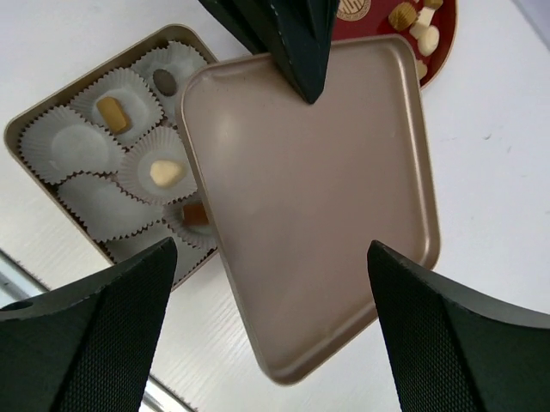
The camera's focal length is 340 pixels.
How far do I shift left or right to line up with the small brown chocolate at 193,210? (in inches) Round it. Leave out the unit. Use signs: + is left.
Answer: 3
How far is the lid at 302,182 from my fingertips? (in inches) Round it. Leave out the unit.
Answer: 3
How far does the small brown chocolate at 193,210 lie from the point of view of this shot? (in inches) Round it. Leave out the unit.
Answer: 13
